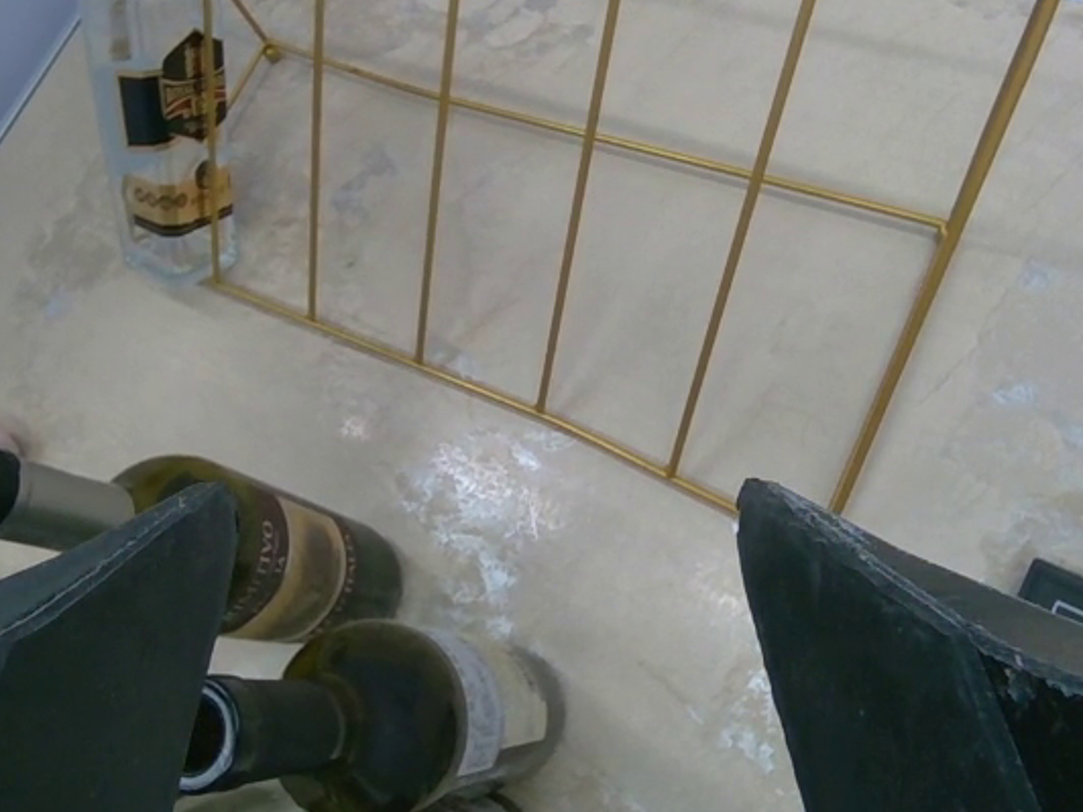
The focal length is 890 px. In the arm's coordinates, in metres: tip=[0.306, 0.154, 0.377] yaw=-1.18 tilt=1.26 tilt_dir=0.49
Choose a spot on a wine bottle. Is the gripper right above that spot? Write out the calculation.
Wine bottle: pixel (312, 562)
Where the gripper would land: (684, 718)
Offset right in the image: about -0.154 m
Offset up in the image: about 0.064 m
Image right, in the arm's axes = (cos(yaw), sin(yaw)) = (cos(-1.18), sin(-1.18)) = (0.381, -0.925)
Image up, in the arm's axes = (-sin(yaw), cos(yaw)) = (0.925, 0.381)
Move = offset right * image right + offset up * image up = -0.154 * (0.381, -0.925) + 0.064 * (0.925, 0.381) = (0.001, 0.167) m
Goal = tip + move = (0.306, 0.154) + (0.001, 0.167) = (0.307, 0.321) m
Distance to move = sqrt(0.001^2 + 0.167^2) = 0.167 m
Lined up (within 0.02 m)? 0.167 >= 0.02, so no
